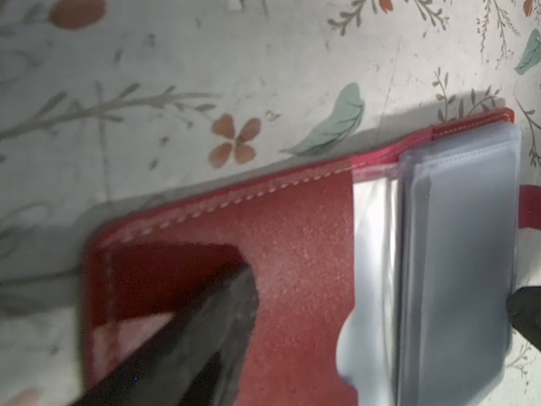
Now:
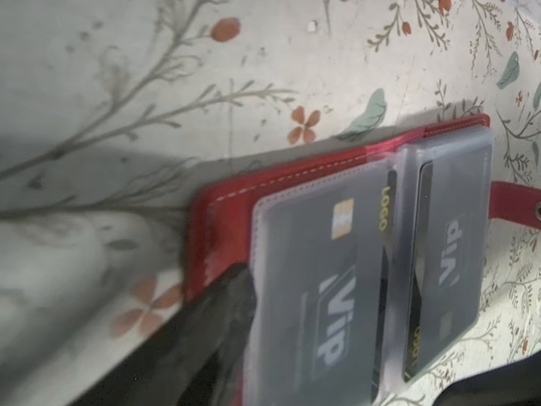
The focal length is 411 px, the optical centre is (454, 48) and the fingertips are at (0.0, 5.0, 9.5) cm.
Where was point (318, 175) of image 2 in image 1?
[269, 199]
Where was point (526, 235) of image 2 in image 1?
out of view
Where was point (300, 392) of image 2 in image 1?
out of view
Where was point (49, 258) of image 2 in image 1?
out of view
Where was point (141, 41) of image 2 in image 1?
out of view
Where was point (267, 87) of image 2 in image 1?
[165, 91]
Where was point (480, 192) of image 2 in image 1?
[509, 202]
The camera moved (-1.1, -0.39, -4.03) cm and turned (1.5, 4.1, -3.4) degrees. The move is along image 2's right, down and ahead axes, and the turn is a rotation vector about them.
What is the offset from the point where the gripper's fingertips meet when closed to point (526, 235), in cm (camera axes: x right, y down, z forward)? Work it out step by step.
Match in image 1: out of view, so can't triangulate
Depth by eye ≈ 32.2 cm
Right of the camera ≈ 5.6 cm
Down from the camera ≈ 13.7 cm
Offset = (right, down, depth) - fingertips = (5.6, 13.7, 32.2) - (0.0, 5.0, 9.5) = (5.6, 8.7, 22.7) cm
If I closed now, would that point be between the fingertips? no
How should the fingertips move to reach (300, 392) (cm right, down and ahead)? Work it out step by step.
Match in image 1: out of view, so can't triangulate
Depth by eye ≈ 12.5 cm
Right of the camera ≈ -4.7 cm
Down from the camera ≈ 9.8 cm
Offset = (right, down, depth) - fingertips = (-4.7, 9.8, 12.5) - (0.0, 5.0, 9.5) = (-4.7, 4.8, 3.0) cm
If I closed now, would that point be between the fingertips? no
